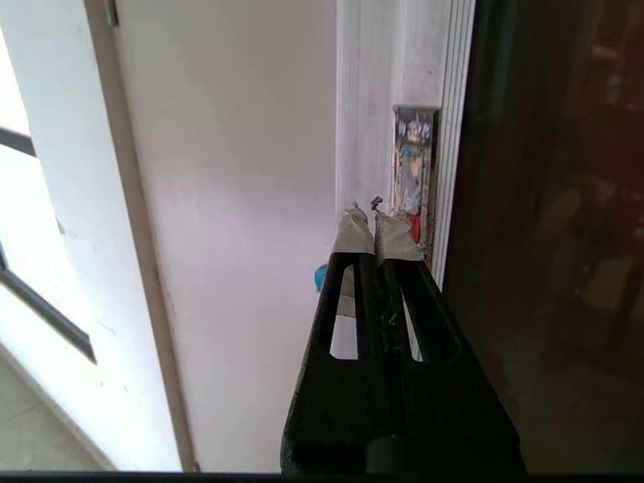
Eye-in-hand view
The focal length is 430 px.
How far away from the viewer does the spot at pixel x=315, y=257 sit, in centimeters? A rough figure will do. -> ~62 centimetres.
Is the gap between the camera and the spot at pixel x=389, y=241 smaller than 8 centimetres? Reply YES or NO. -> NO.
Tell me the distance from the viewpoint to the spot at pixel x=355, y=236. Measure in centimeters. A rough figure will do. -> ~12 centimetres.
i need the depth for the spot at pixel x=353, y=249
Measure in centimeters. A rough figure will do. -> ~11 centimetres.
